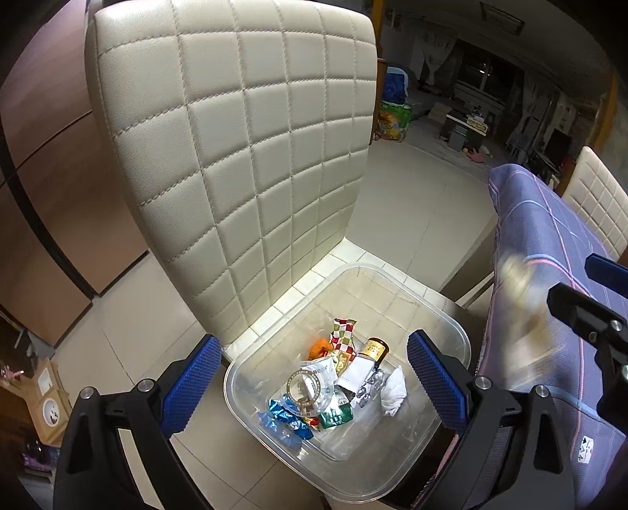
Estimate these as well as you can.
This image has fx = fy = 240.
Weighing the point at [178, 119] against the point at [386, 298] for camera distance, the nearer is the point at [178, 119].
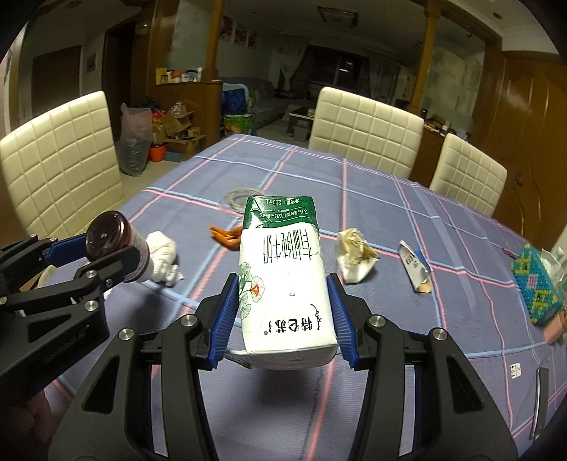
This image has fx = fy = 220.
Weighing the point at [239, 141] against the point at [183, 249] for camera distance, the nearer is the point at [183, 249].
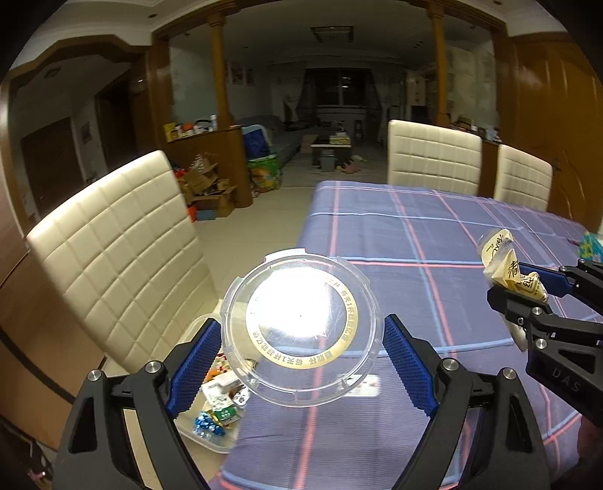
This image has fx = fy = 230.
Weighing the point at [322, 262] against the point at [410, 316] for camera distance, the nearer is the point at [322, 262].
